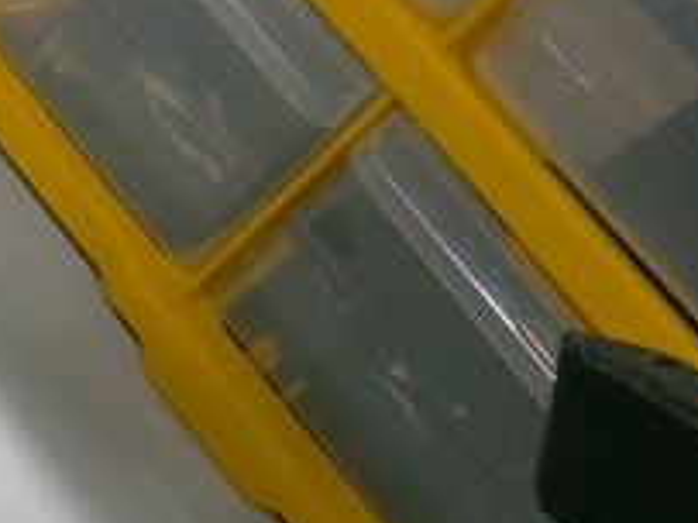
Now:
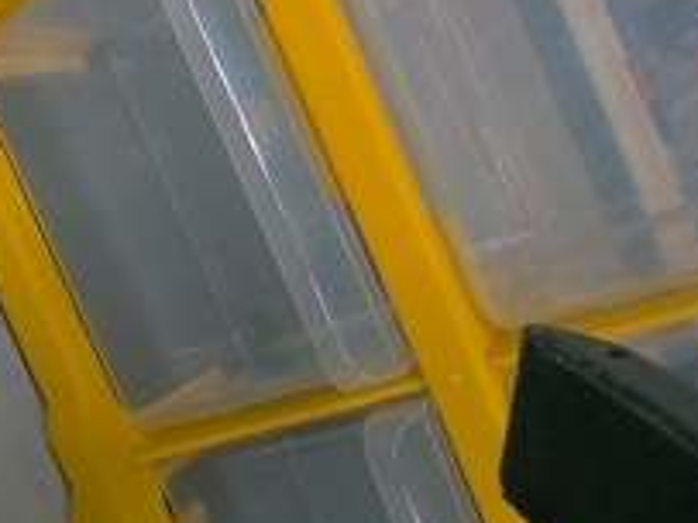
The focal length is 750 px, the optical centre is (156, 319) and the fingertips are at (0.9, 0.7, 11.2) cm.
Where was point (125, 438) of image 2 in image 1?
[174, 279]
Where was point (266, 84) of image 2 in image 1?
out of view
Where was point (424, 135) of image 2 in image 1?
out of view
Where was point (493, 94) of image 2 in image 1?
out of view
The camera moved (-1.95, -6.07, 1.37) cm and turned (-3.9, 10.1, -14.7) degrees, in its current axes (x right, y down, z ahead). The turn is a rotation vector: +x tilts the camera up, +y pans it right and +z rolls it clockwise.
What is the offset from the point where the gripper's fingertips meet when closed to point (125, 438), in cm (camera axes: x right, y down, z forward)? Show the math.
Same point in image 1: (174, 279)
Lens distortion: small
Corrected for the turn = (174, 279) rotated by (3.9, -10.1, 14.7) degrees = (58, 216)
Parallax in y = 216 − 438 = -222 px
Pixels from centre = 216 − 319 = -103 px
Depth = (focal length × move down − pixels from centre × move ahead) / parallax = (750 × (-6.07) − (-103) × 1.37) / (-222) = (-4552.5 − (-141.11)) / (-222) = -4411.39 / (-222) = 19.9 cm
Right of the camera = (x − centre x) × depth / focal length = (125 − 156) × 19.9 / 750 = -0.8 cm
Down from the camera = (y − centre y) × depth / focal length = (438 − 319) × 19.9 / 750 = 3.2 cm
From the fingertips = (right, down, depth) − fingertips = (-0.8, 3.2, 19.9) − (0.9, 0.7, 11.2) = (-1.7, 2.5, 8.7) cm
Between the fingers? no
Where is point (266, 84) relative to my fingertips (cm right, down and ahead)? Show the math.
Same point in image 1: out of view, so can't triangulate
Estimated depth ≈ 14.9 cm
Right of the camera = (x − centre x) × depth / focal length = (266 − 156) × 14.9 / 750 = 2.2 cm
Down from the camera = (y − centre y) × depth / focal length = (84 − 319) × 14.9 / 750 = -4.7 cm
From the fingertips = (right, down, depth) − fingertips = (2.2, -4.7, 14.9) − (0.9, 0.7, 11.2) = (1.3, -5.4, 3.7) cm
Between the fingers? no
